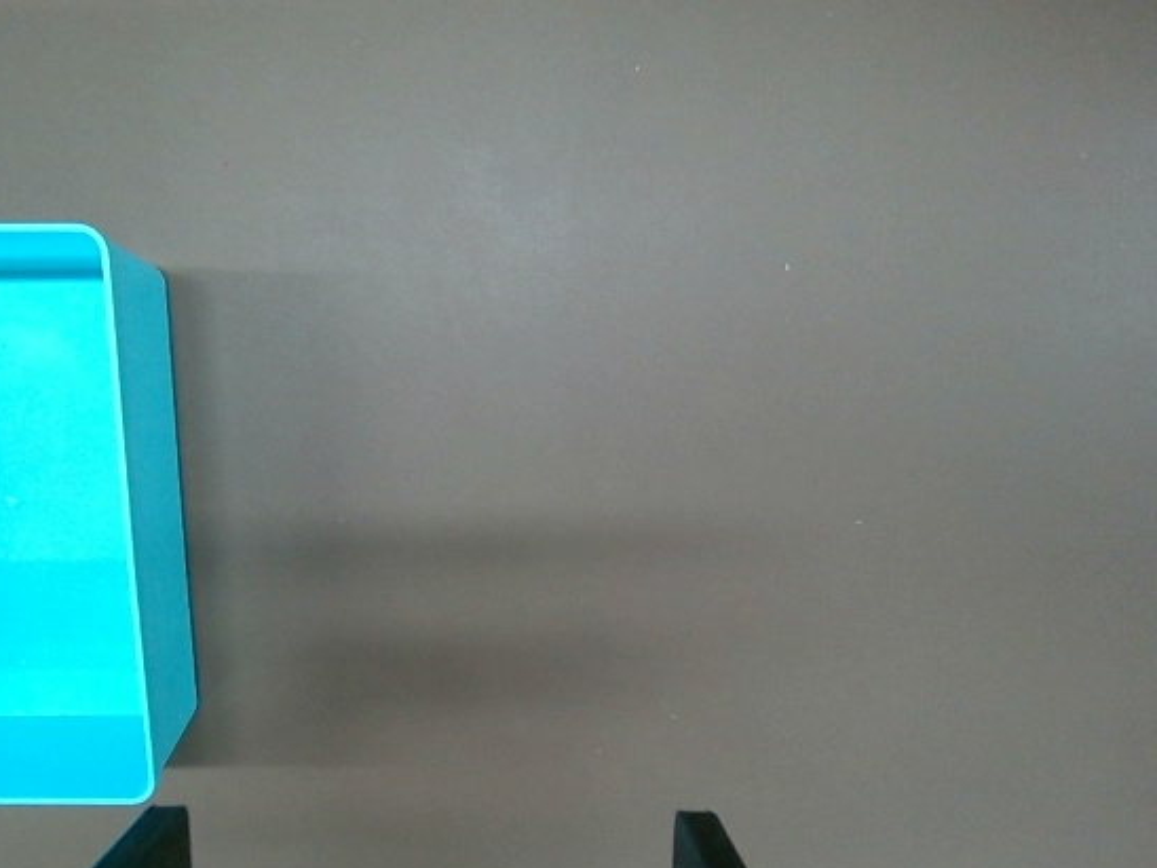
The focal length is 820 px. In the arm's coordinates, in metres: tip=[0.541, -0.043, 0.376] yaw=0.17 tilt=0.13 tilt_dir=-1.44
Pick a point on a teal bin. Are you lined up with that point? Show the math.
Teal bin: at (161, 552)
Spot straight below the gripper: (474, 485)
Offset right in the picture ≈ -0.188 m
Offset up in the picture ≈ -0.027 m
Picture right, in the arm's axes = (cos(yaw), sin(yaw)) = (cos(0.17), sin(0.17)) = (0.986, 0.169)
Picture up, in the arm's axes = (-sin(yaw), cos(yaw)) = (-0.169, 0.986)
Move = offset right × picture right + offset up × picture up = -0.188 × (0.986, 0.169) + (-0.027) × (-0.169, 0.986) = (-0.181, -0.058) m
Target = tip + move = (0.541, -0.043) + (-0.181, -0.058) = (0.360, -0.101) m
Distance to move = √((-0.181)² + (-0.058)²) = 0.190 m
Lined up (within 0.02 m)? 0.190 ≥ 0.02, so no
